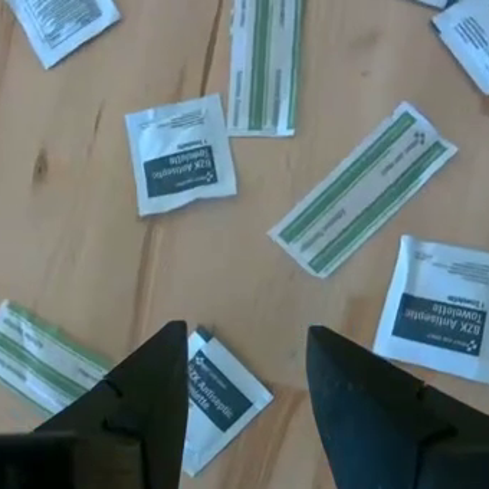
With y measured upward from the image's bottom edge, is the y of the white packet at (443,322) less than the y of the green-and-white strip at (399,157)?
Yes

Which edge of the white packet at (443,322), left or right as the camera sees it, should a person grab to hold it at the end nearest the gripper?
Left

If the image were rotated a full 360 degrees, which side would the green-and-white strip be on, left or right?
Right

